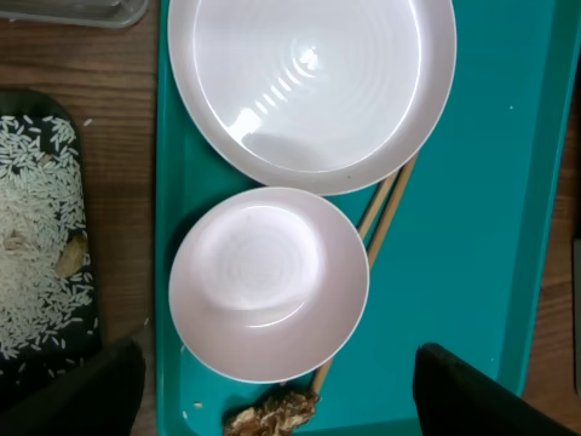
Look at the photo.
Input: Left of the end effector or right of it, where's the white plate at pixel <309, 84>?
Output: Easy: right.
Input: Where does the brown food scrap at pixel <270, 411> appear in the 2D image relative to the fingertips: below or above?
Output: The brown food scrap at pixel <270, 411> appears below the fingertips in the 2D image.
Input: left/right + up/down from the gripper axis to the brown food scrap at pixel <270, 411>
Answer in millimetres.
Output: Go 7mm to the left and 170mm down.
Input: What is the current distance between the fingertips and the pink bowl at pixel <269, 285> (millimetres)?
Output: 179mm in a straight line.
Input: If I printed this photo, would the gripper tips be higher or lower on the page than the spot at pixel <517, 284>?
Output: In the photo, the gripper tips appear lower than the spot at pixel <517, 284>.
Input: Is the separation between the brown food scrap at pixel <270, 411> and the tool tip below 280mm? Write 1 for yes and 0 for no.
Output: 1
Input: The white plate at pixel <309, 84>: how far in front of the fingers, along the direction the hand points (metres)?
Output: Close to 0.200m.
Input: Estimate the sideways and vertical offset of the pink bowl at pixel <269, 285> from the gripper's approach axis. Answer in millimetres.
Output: To line the gripper up with the pink bowl at pixel <269, 285> in its own frame, it should move 7mm to the left and 89mm down.
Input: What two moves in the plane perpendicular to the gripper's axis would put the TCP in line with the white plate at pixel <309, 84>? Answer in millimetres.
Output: Move the gripper 19mm to the right and 38mm up.
